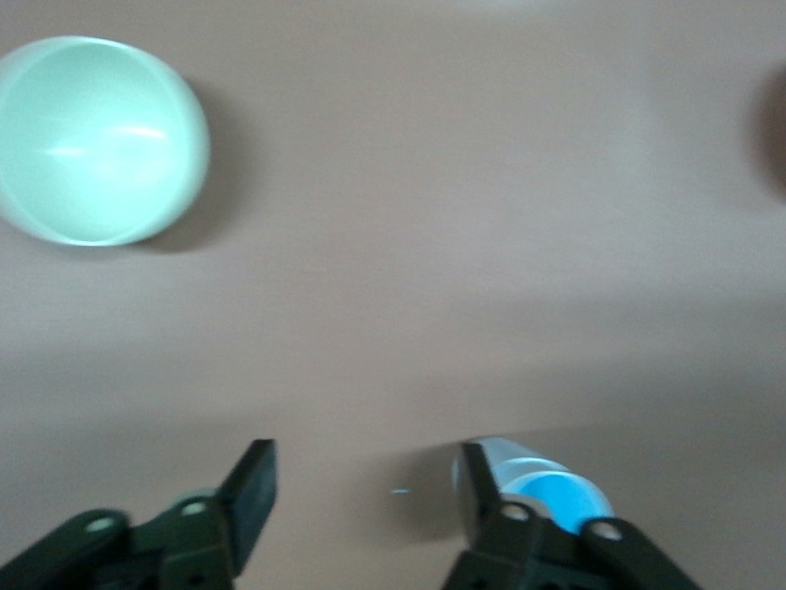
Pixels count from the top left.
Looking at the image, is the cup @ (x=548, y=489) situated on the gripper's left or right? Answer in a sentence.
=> Relative to the gripper, the cup @ (x=548, y=489) is on the right.
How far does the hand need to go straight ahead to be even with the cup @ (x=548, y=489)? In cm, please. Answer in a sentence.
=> Counting only the direction the gripper points, the cup @ (x=548, y=489) is ahead of the jaw tips by 14.6 centimetres.
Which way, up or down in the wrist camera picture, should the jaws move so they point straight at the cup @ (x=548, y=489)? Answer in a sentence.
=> In this camera frame, the fingers aim at the cup @ (x=548, y=489) once they move down.
